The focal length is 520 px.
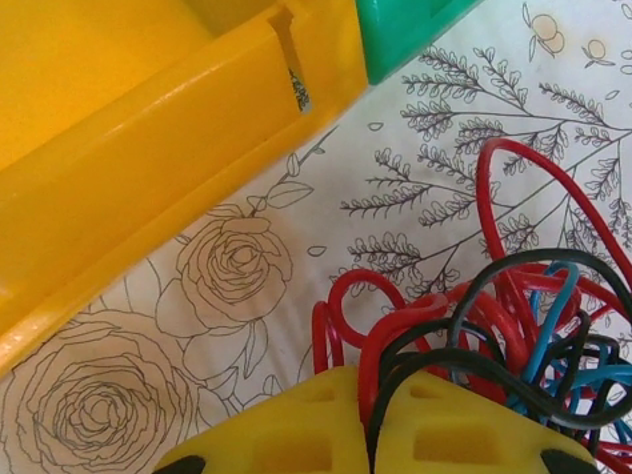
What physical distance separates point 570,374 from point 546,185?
7.2cm

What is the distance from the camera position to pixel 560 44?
15.6 cm

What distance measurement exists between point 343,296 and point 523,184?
0.209 feet

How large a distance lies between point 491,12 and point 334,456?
138 millimetres

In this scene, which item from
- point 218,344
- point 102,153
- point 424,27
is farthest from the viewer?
point 218,344

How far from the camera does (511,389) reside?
0.083 meters

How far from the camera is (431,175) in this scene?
14.2 cm

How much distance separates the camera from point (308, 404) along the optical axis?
7.9 centimetres

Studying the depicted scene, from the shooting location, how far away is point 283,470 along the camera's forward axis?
0.242 ft

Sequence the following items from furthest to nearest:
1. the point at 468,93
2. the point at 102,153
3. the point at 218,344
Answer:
the point at 468,93, the point at 218,344, the point at 102,153

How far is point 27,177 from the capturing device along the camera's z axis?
78 mm

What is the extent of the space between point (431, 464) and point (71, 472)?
0.089 m

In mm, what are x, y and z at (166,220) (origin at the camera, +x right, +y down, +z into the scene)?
(-26, -3, 94)

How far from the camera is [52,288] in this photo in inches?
3.45

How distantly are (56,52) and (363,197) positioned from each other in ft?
0.262

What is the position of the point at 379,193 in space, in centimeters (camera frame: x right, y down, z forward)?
(1.7, -1.2, 13.8)

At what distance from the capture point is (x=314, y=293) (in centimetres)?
13.2

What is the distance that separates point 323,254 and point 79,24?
79 millimetres

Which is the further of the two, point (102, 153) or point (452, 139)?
point (452, 139)

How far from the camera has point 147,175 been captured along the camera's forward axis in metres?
0.088

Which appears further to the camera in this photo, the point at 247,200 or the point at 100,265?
the point at 247,200

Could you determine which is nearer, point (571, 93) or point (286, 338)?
point (286, 338)

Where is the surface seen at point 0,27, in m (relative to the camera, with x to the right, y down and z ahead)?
(-0.070, -0.047, 0.119)
